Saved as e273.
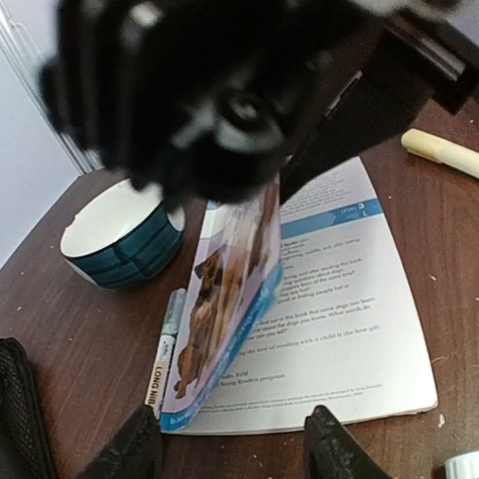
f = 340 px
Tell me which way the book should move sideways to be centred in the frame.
Left.
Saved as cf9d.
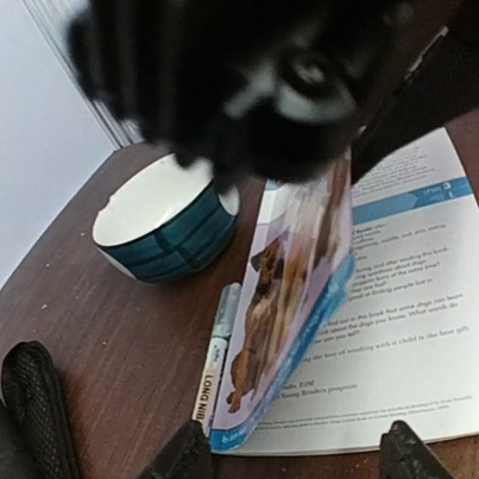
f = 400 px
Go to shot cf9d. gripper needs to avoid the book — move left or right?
Left.
